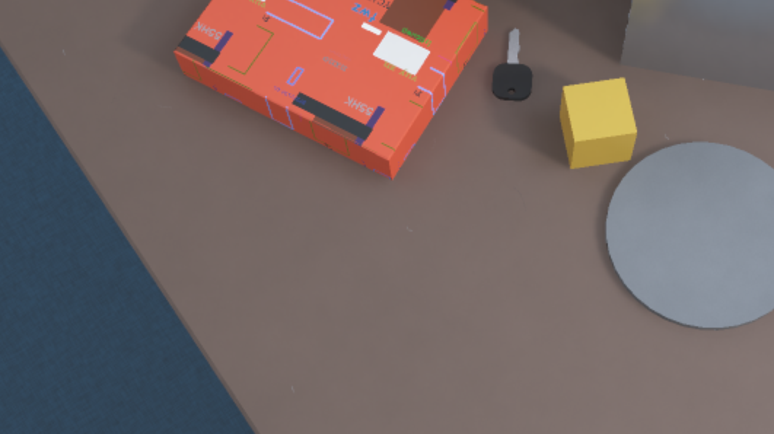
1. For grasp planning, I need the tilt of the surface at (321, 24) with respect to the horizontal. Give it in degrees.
0°
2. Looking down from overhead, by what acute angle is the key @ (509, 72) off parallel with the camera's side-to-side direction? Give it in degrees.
84°
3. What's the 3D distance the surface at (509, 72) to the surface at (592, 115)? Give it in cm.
6.5 cm
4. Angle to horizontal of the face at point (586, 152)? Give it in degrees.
90°
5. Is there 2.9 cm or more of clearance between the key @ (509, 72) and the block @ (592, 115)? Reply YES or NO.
NO
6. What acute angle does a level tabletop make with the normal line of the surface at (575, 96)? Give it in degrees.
89°
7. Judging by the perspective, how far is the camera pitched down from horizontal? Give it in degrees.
66°
